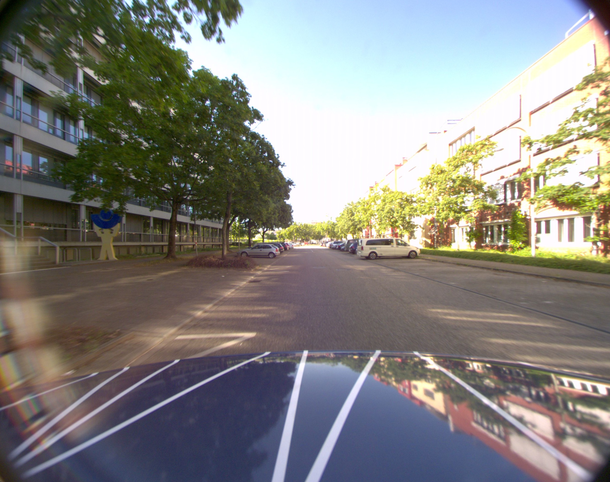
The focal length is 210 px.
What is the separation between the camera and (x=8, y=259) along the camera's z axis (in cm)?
1001

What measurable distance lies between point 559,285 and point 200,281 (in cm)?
1362

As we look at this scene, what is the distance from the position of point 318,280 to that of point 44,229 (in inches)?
804

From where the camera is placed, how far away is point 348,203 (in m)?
57.8

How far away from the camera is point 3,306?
512 cm

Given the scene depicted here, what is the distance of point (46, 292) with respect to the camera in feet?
21.0

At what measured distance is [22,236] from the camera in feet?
43.3

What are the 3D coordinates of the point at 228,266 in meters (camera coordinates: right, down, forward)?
(-4.24, 1.25, 11.62)

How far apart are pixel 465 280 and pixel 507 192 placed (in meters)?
15.9

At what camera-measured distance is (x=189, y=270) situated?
1141cm

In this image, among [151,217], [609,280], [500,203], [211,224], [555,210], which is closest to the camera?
[609,280]

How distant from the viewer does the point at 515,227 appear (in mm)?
16824

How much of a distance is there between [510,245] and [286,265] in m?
19.4

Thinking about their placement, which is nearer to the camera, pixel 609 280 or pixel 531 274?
pixel 609 280

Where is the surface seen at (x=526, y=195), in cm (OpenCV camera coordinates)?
(1749, -381, 1700)

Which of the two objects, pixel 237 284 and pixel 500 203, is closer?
pixel 237 284

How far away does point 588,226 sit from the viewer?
50.6 ft

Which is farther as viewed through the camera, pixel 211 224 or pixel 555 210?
pixel 211 224

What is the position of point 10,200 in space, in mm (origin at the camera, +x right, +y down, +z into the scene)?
(-18596, -2699, 13490)

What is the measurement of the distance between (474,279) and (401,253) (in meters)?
9.55

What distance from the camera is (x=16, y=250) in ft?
45.0

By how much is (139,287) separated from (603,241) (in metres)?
23.8

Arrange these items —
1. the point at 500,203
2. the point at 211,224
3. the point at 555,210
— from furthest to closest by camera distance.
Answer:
the point at 211,224, the point at 500,203, the point at 555,210
